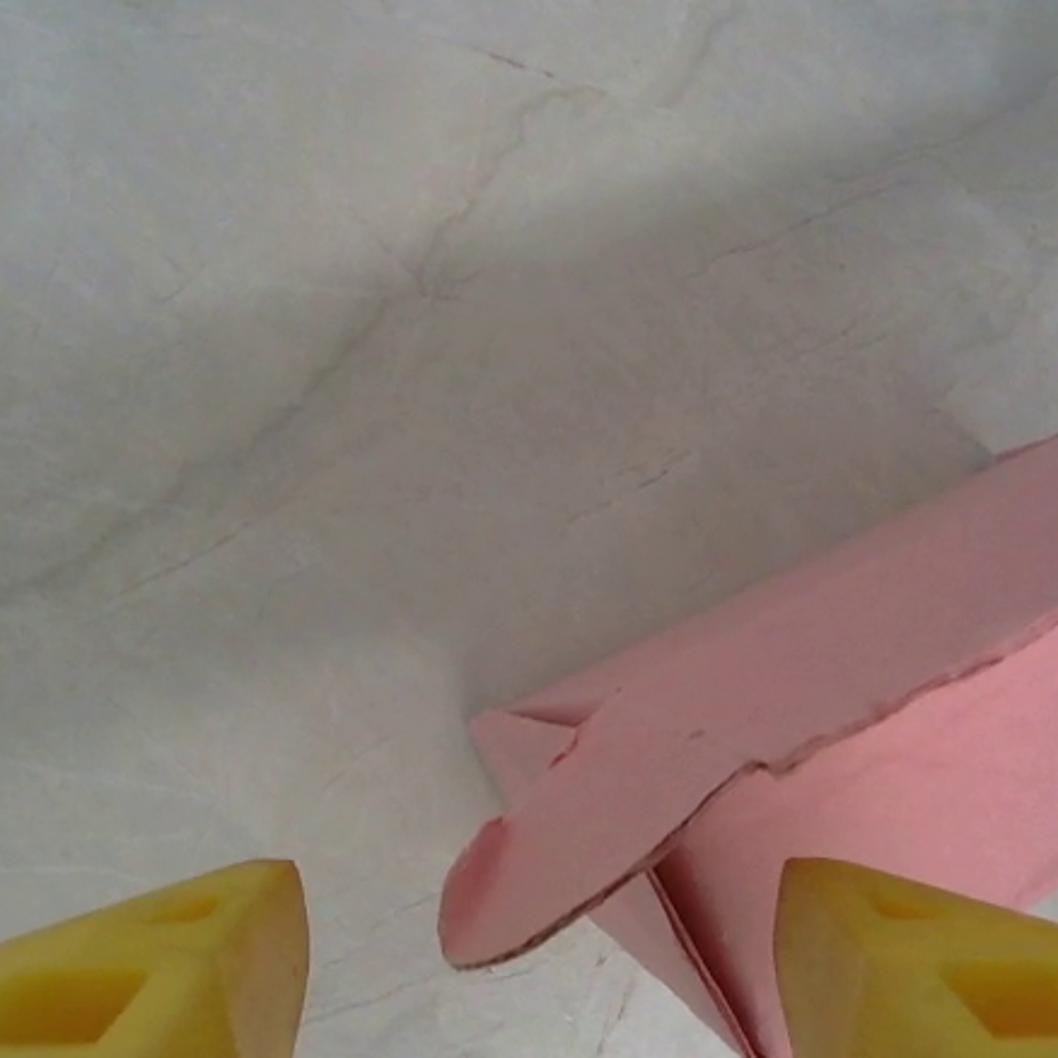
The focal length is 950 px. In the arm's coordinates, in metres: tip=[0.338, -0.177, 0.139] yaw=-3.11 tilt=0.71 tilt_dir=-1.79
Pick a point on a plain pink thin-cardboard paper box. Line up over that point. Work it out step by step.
Plain pink thin-cardboard paper box: pixel (923, 670)
Where the gripper would land: (540, 912)
Error right in the image ≈ 0.031 m
Error up in the image ≈ 0.022 m
Image right, in the arm's axes = (cos(yaw), sin(yaw)) = (cos(-3.11), sin(-3.11)) = (-1.000, -0.032)
Image up, in the arm's axes = (-sin(yaw), cos(yaw)) = (0.032, -1.000)
Move = error right × image right + error up × image up = 0.031 × (-1.000, -0.032) + 0.022 × (0.032, -1.000) = (-0.030, -0.023) m
Target = tip + move = (0.338, -0.177) + (-0.030, -0.023) = (0.308, -0.200) m
Length of the move = √((-0.030)² + (-0.023)²) = 0.038 m
Lined up already (within 0.02 m)? 0.038 ≥ 0.02, so no
